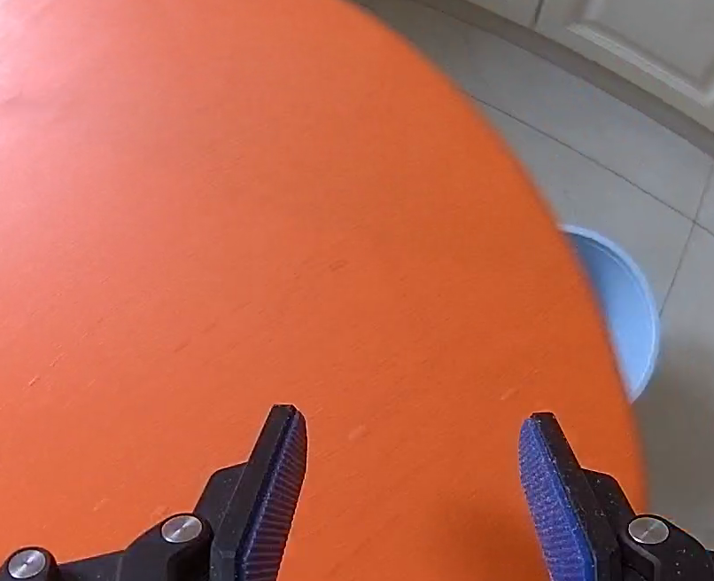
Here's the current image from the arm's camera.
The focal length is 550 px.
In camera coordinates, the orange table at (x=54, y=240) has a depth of 7.2 in.
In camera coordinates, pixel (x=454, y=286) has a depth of 6.5 in.
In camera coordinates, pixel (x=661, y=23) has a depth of 28.0 in.
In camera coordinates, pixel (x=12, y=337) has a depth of 6.8 in.
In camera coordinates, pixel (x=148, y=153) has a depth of 7.4 in.
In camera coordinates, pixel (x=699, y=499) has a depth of 29.1 in.
